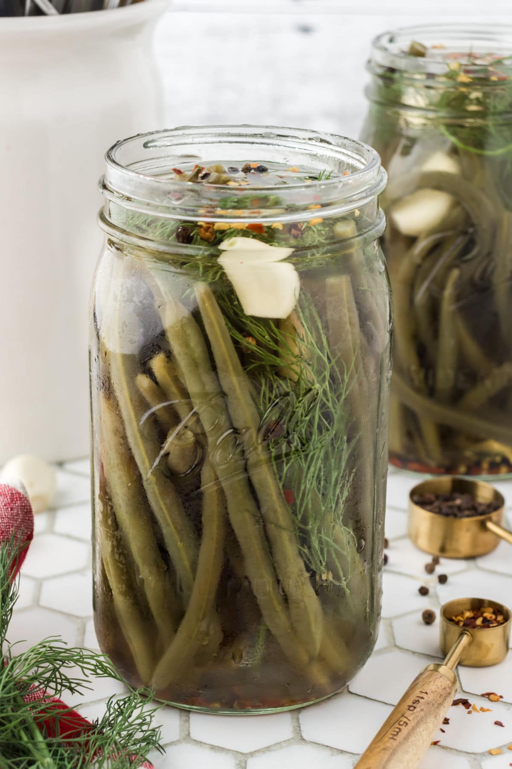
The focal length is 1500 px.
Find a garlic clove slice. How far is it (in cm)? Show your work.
Position in the image: (265, 288)
Endpoints: (222, 266), (296, 300)
Size in pixels = sqrt((296 - 222)^2 + (300 - 266)^2) = 81 px
Actual size: about 2.4 cm
Depth = focal length * actual size / size in pixels = 1500 * 2.4 / 81 = 44.4 cm
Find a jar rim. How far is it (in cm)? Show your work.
Position in the image: (192, 198)
Endpoints: (104, 173), (385, 173)
Size in pixels = 385 - 104 = 281 px
Actual size: about 8.7 cm
Depth = focal length * actual size / size in pixels = 1500 * 8.7 / 281 = 46.4 cm
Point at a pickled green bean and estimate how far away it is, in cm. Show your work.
Position in the image: (227, 467)
Endpoints: (153, 273), (301, 667)
Size in pixels = sqrt((301 - 153)^2 + (667 - 273)^2) = 421 px
Actual size: about 12.5 cm
Depth = focal length * actual size / size in pixels = 1500 * 12.5 / 421 = 44.5 cm
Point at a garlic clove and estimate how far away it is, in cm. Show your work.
Position in the image: (424, 201)
Endpoints: (405, 234), (451, 156)
Size in pixels = sqrt((451 - 405)^2 + (234 - 156)^2) = 91 px
Actual size: about 3.7 cm
Depth = focal length * actual size / size in pixels = 1500 * 3.7 / 91 = 61.0 cm
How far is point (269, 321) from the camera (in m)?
0.436
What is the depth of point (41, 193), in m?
0.607
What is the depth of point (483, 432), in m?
0.630
